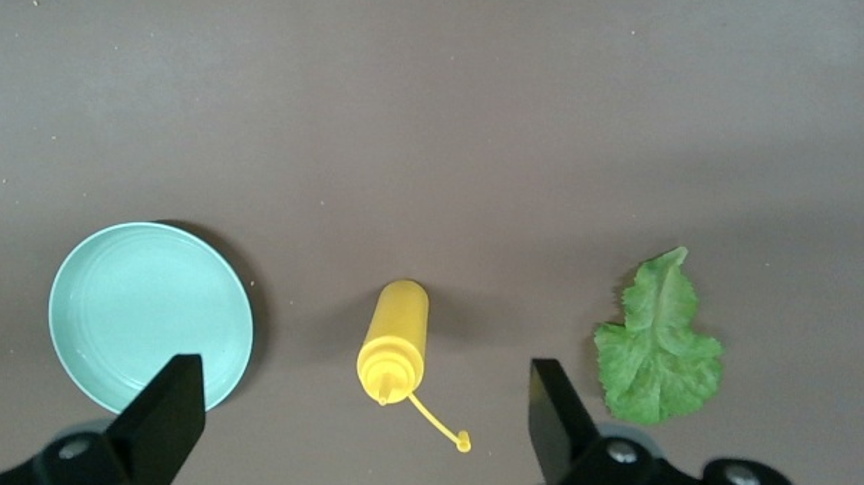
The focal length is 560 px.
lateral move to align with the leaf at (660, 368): right 24.7 centimetres
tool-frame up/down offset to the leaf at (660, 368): down 16.4 centimetres
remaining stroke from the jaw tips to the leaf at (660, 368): 32.8 centimetres
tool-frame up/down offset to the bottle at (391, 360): down 9.6 centimetres
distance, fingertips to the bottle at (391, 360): 22.7 centimetres
